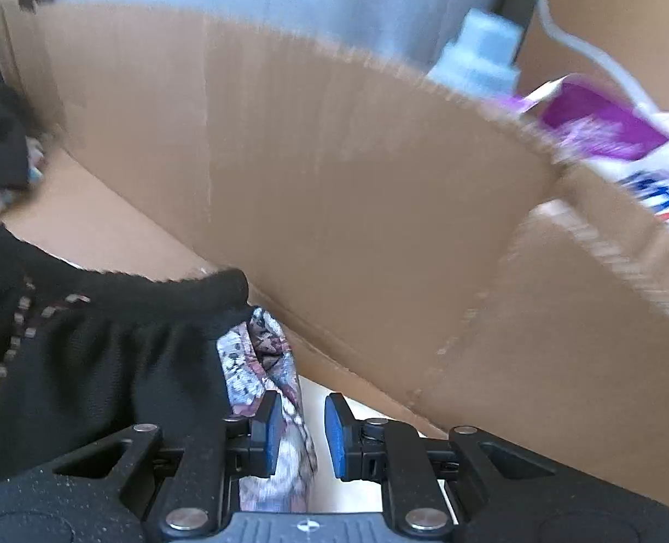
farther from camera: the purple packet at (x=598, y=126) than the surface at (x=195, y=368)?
Nope
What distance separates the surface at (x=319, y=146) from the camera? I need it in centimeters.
Roughly 19 cm
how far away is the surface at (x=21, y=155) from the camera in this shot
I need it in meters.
Roughly 0.37 m
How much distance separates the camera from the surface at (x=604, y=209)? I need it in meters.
Roughly 0.13 m
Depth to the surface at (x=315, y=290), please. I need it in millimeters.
Roughly 245 mm
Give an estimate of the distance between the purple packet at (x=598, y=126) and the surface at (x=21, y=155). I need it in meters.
Roughly 0.54 m
